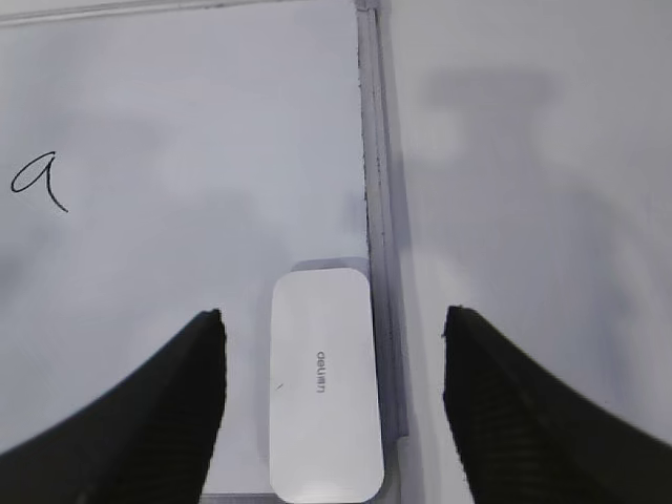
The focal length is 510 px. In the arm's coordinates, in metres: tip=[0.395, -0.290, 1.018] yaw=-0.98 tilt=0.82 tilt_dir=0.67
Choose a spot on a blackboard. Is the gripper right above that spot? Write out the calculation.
Blackboard: at (189, 126)
Where the gripper would land: (354, 401)
Gap right in the picture ≈ -0.133 m
Gap up in the picture ≈ 0.225 m
Picture right, in the arm's axes = (cos(yaw), sin(yaw)) = (cos(-0.98), sin(-0.98)) = (0.557, -0.830)
Picture up, in the arm's axes = (-sin(yaw), cos(yaw)) = (0.830, 0.557)
Move = gap right × picture right + gap up × picture up = -0.133 × (0.557, -0.830) + 0.225 × (0.830, 0.557) = (0.113, 0.236) m
Target = tip + move = (0.395, -0.290) + (0.113, 0.236) = (0.508, -0.054) m
Length of the move = √(0.113² + 0.236²) = 0.262 m
Lined up (within 0.02 m)? 0.262 ≥ 0.02, so no
